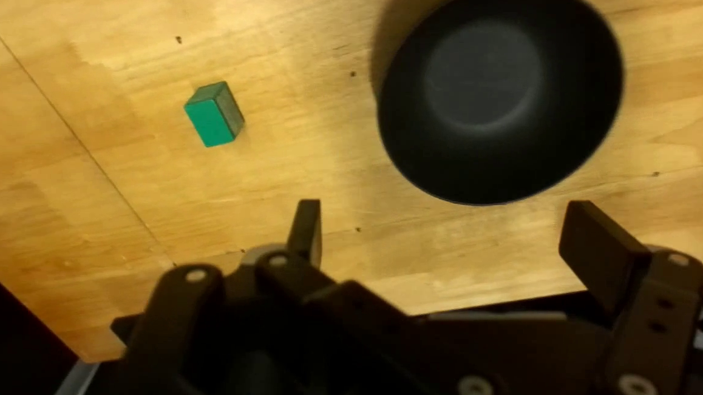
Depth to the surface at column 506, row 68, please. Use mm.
approximately 352mm
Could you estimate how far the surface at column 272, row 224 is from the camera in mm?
approximately 460mm
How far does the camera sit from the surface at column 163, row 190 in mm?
approximately 447mm
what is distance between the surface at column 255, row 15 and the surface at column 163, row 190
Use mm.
approximately 201mm
